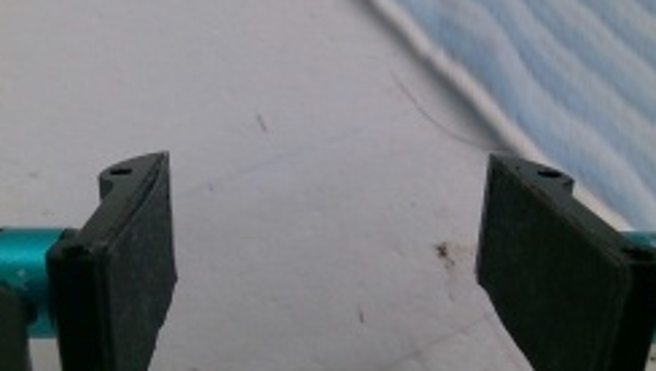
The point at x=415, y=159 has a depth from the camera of 6.3 inches.
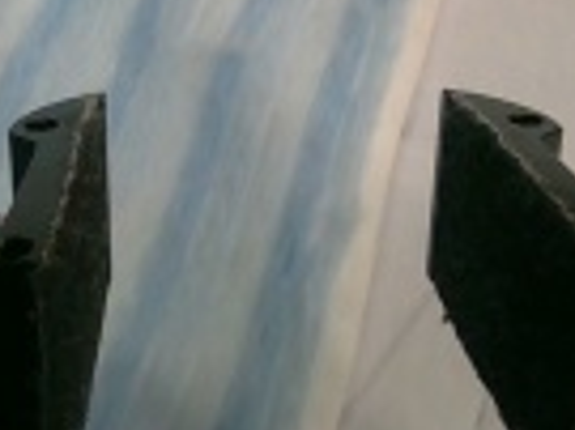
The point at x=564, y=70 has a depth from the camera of 6.8 inches.
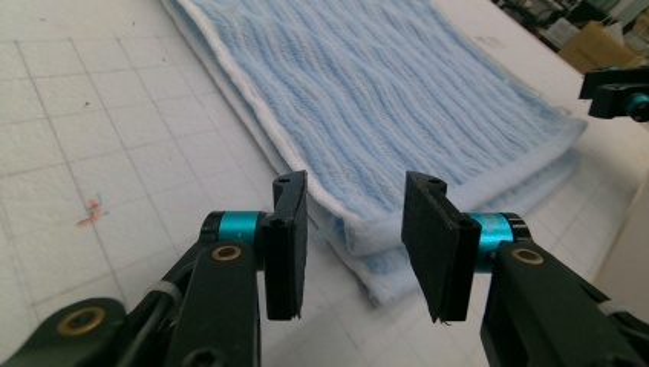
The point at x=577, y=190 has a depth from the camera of 10.2 inches.
